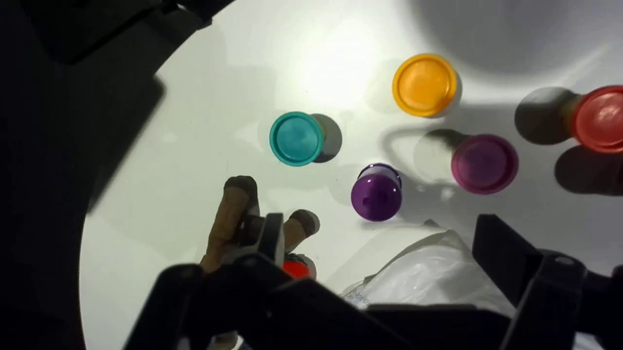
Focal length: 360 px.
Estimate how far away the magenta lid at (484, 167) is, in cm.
30.0
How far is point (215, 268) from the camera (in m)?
0.348
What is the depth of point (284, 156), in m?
0.340
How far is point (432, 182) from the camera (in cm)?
36.2
